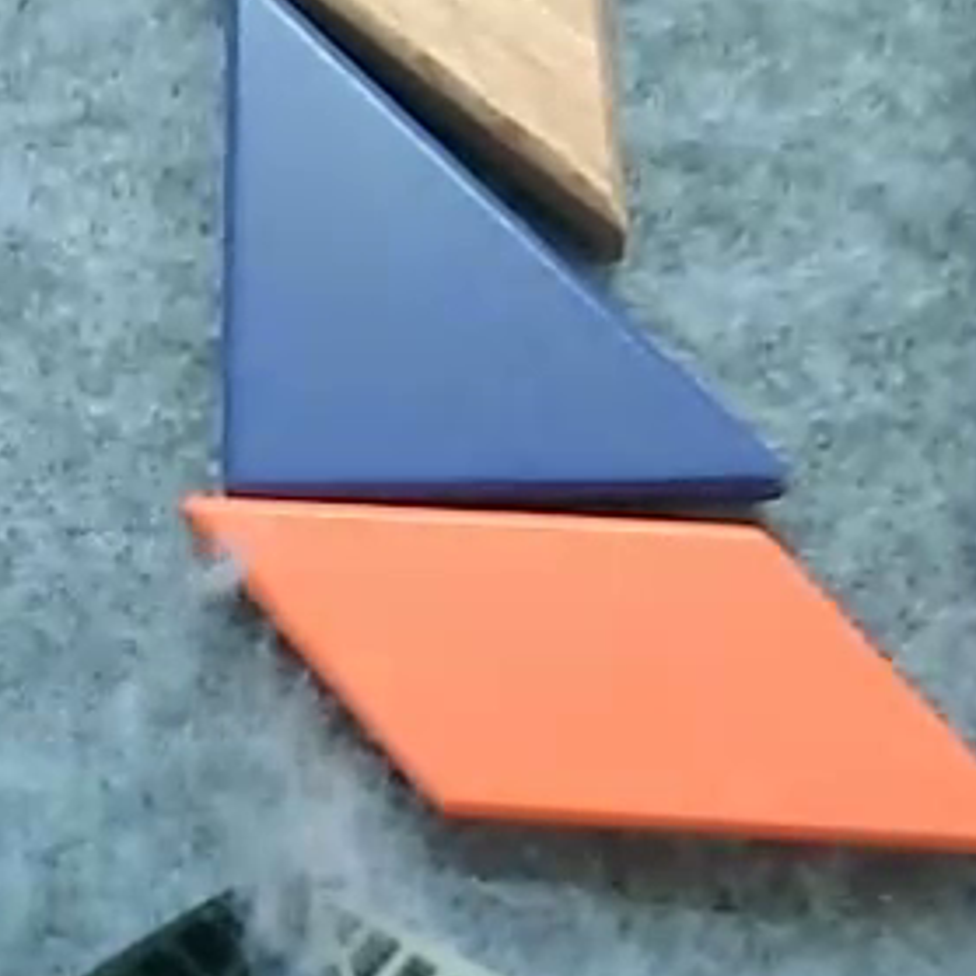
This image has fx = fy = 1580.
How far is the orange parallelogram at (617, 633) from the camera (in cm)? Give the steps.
Actual size ≈ 2.5 cm
Edge pixels: (604, 828), (626, 518)
Size in pixels = √((626 − 604)² + (828 − 518)²) = 311 px
Distance from the camera = focal length × actual size ÷ size in pixels = 1580 × 2.5 ÷ 311 = 12.7 cm
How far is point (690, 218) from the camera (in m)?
0.14
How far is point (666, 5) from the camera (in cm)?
14.2
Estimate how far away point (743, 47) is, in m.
0.14
